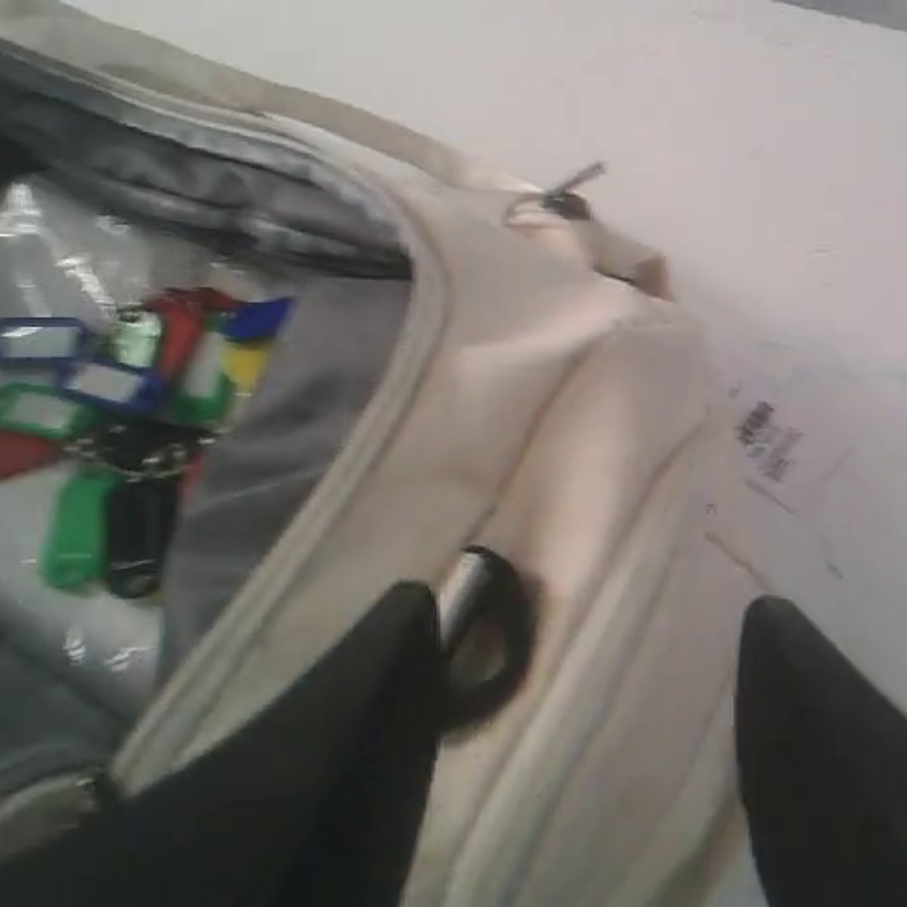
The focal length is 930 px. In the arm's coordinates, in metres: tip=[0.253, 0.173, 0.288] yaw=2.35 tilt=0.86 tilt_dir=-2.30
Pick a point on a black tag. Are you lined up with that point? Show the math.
Black tag: pixel (138, 509)
Going straight down, the gripper lands at: (628, 825)
Error right in the picture ≈ -0.187 m
Error up in the picture ≈ 0.111 m
Picture right, in the arm's axes = (cos(yaw), sin(yaw)) = (cos(2.35), sin(2.35)) = (-0.703, 0.711)
Picture up, in the arm's axes = (-sin(yaw), cos(yaw)) = (-0.711, -0.703)
Move = error right * picture right + error up * picture up = -0.187 * (-0.703, 0.711) + 0.111 * (-0.711, -0.703) = (0.053, -0.211) m
Target = tip + move = (0.253, 0.173) + (0.053, -0.211) = (0.306, -0.038) m
Length of the move = sqrt(0.053^2 + (-0.211)^2) = 0.218 m
Lined up (within 0.02 m)? 0.218 >= 0.02, so no
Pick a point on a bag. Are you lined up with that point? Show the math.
Bag: pixel (484, 420)
Going straight down, the gripper lands at: (628, 825)
Error right in the picture ≈ -0.037 m
Error up in the picture ≈ 0.095 m
Picture right, in the arm's axes = (cos(yaw), sin(yaw)) = (cos(2.35), sin(2.35)) = (-0.703, 0.711)
Picture up, in the arm's axes = (-sin(yaw), cos(yaw)) = (-0.711, -0.703)
Move = error right * picture right + error up * picture up = -0.037 * (-0.703, 0.711) + 0.095 * (-0.711, -0.703) = (-0.042, -0.093) m
Target = tip + move = (0.253, 0.173) + (-0.042, -0.093) = (0.211, 0.080) m
Length of the move = sqrt((-0.042)^2 + (-0.093)^2) = 0.102 m
Lined up (within 0.02 m)? 0.102 >= 0.02, so no
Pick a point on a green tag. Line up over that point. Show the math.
Green tag: pixel (72, 558)
Going straight down, the gripper lands at: (628, 825)
Error right in the picture ≈ -0.208 m
Error up in the picture ≈ 0.091 m
Picture right, in the arm's axes = (cos(yaw), sin(yaw)) = (cos(2.35), sin(2.35)) = (-0.703, 0.711)
Picture up, in the arm's axes = (-sin(yaw), cos(yaw)) = (-0.711, -0.703)
Move = error right * picture right + error up * picture up = -0.208 * (-0.703, 0.711) + 0.091 * (-0.711, -0.703) = (0.082, -0.212) m
Target = tip + move = (0.253, 0.173) + (0.082, -0.212) = (0.335, -0.039) m
Length of the move = sqrt(0.082^2 + (-0.212)^2) = 0.227 m
Lined up before moving (within 0.02 m)? 0.227 >= 0.02, so no
